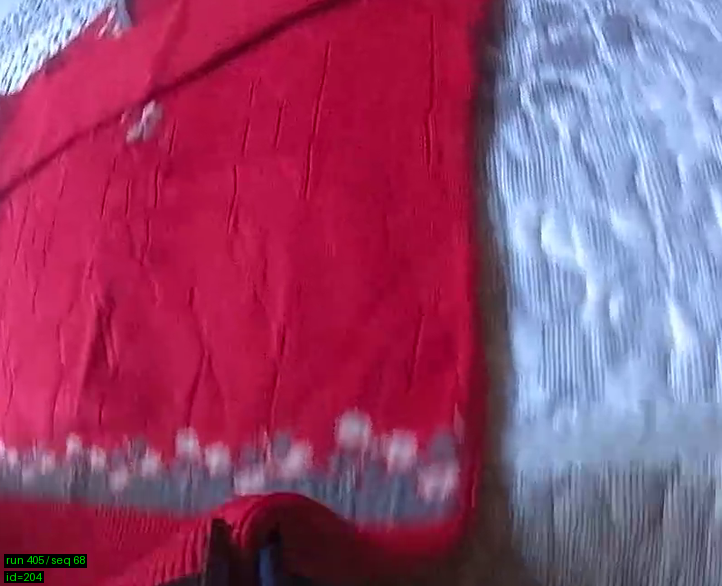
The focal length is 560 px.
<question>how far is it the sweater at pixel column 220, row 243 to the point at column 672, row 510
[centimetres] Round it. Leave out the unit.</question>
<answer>22</answer>
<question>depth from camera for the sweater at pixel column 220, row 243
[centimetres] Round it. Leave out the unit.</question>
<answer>26</answer>
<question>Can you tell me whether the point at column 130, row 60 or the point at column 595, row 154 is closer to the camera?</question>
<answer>point at column 595, row 154</answer>
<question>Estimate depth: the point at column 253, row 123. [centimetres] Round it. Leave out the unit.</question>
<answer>28</answer>
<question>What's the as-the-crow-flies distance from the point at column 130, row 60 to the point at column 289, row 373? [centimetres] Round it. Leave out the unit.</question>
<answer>31</answer>
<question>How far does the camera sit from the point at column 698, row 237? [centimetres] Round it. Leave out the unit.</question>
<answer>16</answer>
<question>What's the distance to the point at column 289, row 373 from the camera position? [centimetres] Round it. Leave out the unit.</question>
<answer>21</answer>
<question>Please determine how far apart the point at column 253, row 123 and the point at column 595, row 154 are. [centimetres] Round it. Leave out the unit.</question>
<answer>17</answer>
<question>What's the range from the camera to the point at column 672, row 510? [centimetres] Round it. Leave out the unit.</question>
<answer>14</answer>
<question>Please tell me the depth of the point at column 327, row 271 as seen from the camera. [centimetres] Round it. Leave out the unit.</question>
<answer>22</answer>
